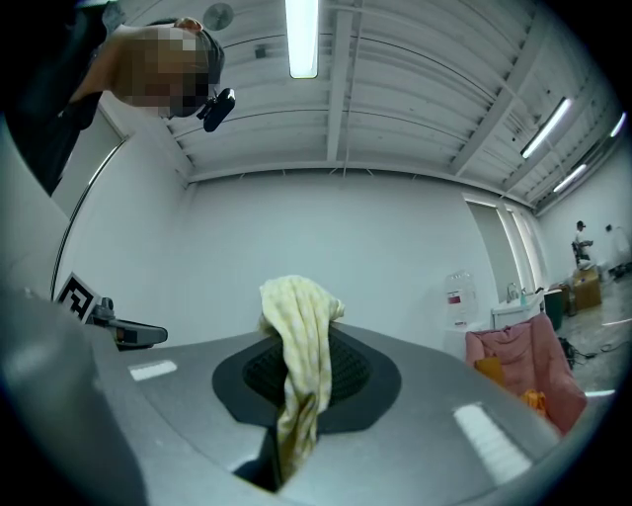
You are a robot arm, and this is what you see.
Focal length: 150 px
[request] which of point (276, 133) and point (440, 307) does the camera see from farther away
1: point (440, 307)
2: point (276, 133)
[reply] 2
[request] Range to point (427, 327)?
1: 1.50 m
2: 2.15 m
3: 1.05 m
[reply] 3
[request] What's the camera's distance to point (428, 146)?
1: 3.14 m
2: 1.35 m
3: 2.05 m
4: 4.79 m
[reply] 2
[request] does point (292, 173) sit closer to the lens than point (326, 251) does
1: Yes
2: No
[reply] 2
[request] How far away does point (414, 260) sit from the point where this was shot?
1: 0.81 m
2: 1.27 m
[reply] 2
